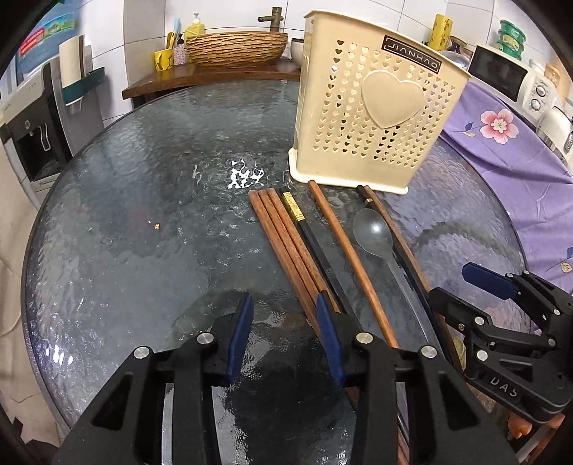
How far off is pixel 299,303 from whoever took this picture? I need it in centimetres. 13.5 cm
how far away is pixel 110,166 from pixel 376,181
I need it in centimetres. 31.5 cm
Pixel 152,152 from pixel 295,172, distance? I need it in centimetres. 18.0 cm
